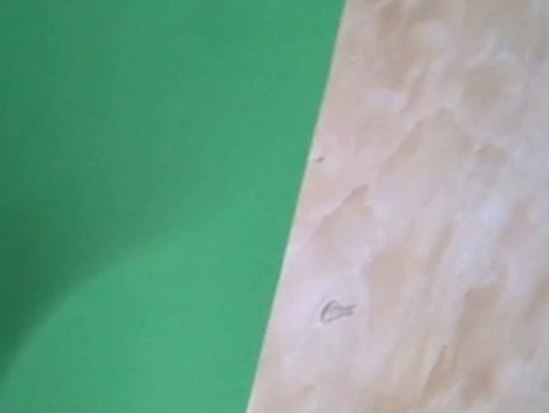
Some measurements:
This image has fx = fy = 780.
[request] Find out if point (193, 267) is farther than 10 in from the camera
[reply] no
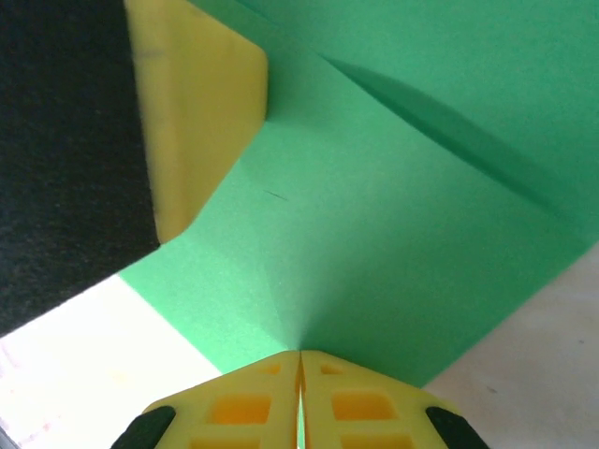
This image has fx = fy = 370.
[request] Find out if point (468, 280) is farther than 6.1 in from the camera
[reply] no
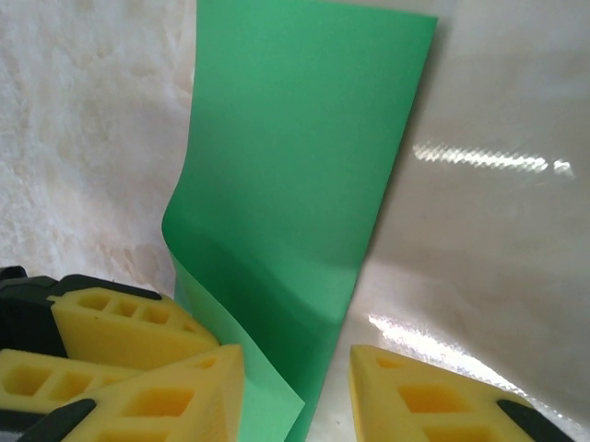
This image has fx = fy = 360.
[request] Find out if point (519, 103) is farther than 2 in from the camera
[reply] yes
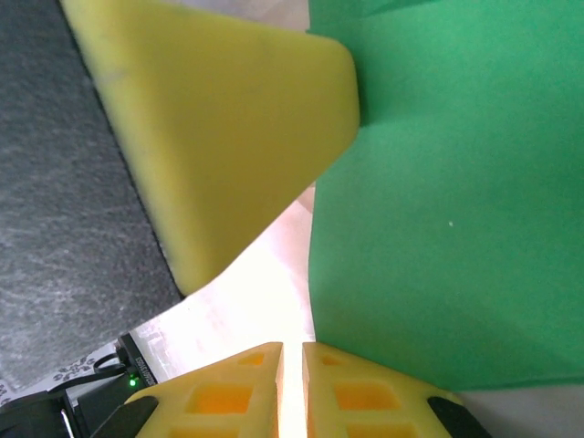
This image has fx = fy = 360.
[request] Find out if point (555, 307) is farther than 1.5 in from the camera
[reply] yes
